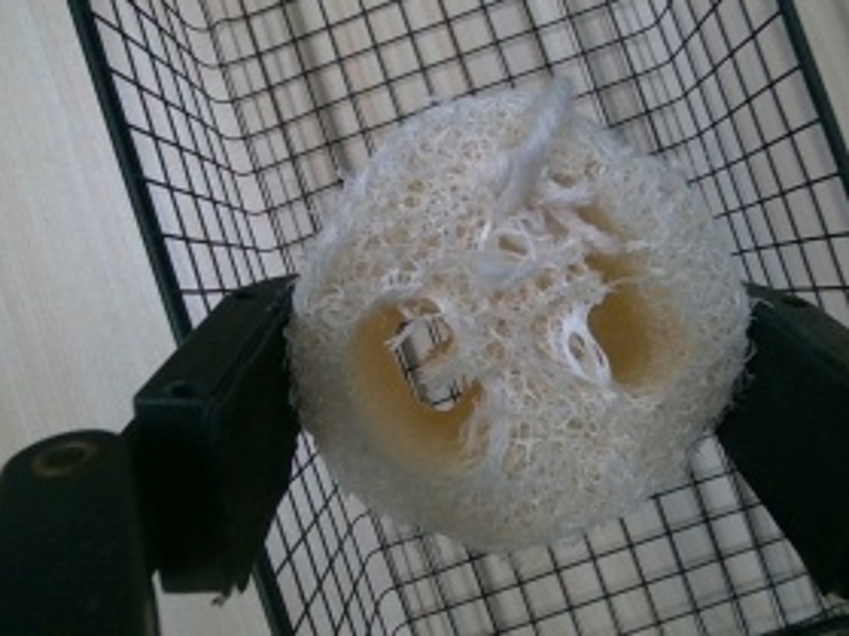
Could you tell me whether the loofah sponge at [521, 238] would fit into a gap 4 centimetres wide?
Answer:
No
